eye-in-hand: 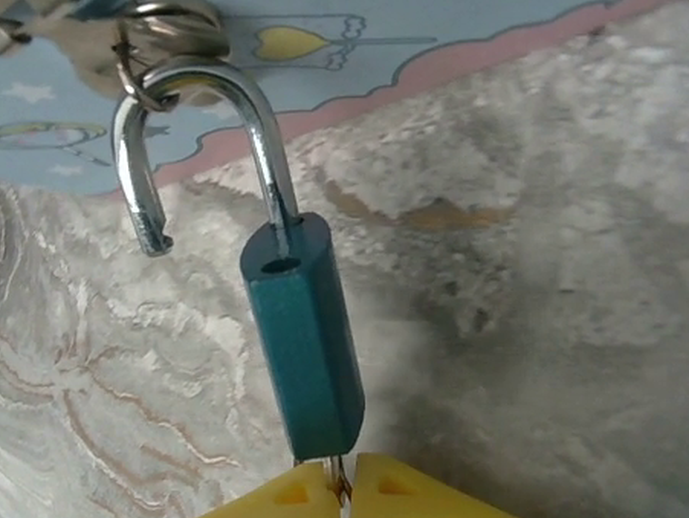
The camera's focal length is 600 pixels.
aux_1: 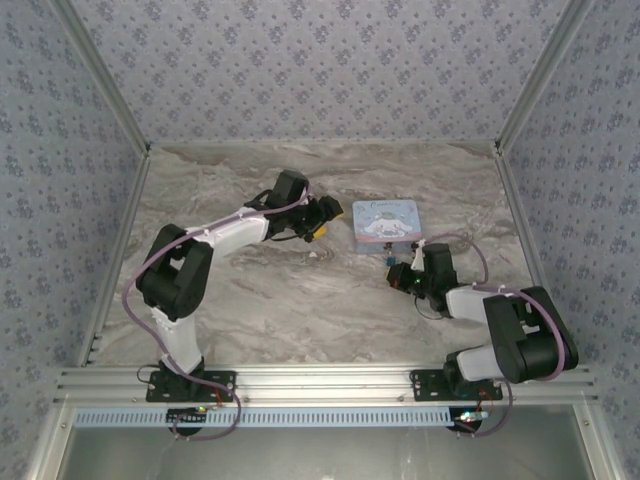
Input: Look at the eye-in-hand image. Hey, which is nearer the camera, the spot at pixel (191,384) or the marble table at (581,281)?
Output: marble table at (581,281)
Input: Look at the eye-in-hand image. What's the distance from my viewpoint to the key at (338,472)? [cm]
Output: 8.3
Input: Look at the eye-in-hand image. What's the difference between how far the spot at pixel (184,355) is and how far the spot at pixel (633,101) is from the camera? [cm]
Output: 5.4
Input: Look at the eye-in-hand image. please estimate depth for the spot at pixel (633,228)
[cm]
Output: 7.7
